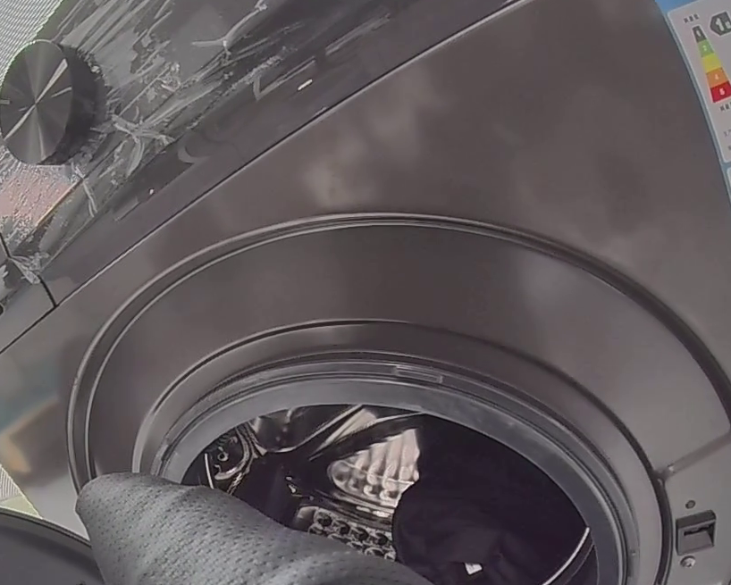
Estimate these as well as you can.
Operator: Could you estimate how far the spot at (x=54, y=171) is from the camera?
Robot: Its depth is about 190 millimeters.
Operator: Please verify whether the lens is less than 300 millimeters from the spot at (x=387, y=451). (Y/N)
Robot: N
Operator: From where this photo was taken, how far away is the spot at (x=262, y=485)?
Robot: The depth is 565 millimeters.
